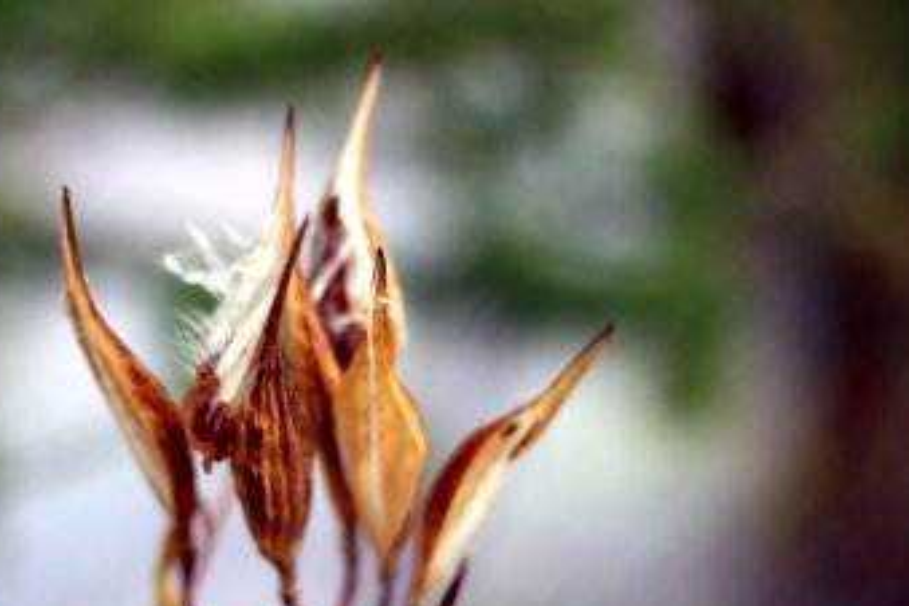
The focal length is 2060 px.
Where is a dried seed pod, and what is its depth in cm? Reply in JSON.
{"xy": [274, 446], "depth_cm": 35.2}
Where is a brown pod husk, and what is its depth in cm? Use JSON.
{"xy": [132, 403], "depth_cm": 35.2}
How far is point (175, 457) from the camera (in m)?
0.360
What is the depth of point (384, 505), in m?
0.365
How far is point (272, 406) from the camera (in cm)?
34.9
